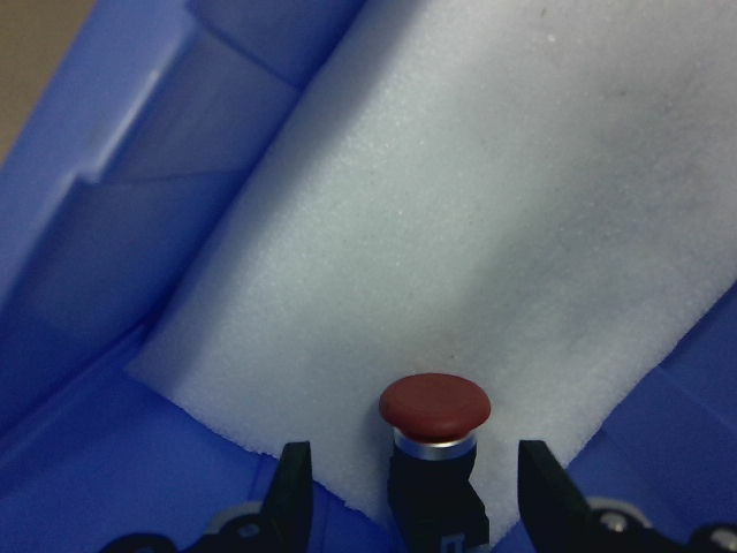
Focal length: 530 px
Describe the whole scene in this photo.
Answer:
The camera looks down into a blue plastic container with a white, foam-like sheet lying in it. Two black gripper fingers reach in from the bottom edge, with a dark rod between them that has a silver ring and a rounded red tip. A bit of brownish surface shows past the container's edge in the top left corner.
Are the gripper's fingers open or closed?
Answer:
Open
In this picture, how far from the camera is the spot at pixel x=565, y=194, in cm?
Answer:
19.1 cm
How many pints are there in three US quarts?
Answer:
There are six pints in three US quarts.
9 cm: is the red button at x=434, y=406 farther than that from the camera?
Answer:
Yes
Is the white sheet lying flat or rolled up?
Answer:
Lying flat
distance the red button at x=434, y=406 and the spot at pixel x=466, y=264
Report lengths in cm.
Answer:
5.3 cm
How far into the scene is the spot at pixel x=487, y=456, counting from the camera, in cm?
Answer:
21.8 cm
